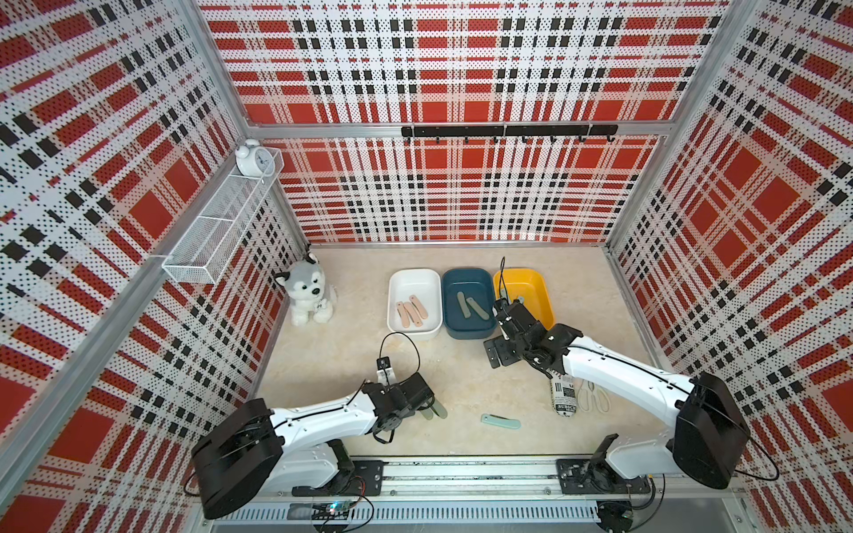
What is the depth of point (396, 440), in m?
0.812
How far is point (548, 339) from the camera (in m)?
0.595
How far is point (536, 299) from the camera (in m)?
1.085
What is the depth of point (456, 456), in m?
0.787
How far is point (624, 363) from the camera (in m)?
0.508
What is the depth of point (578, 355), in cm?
55.5
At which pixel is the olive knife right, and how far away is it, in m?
(484, 315), 1.032 m
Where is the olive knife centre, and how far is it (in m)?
(461, 296), 1.076 m
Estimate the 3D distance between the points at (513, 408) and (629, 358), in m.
0.417
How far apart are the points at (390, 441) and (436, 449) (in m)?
0.148
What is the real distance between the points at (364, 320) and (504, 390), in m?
0.473
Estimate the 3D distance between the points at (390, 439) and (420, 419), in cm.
13.9
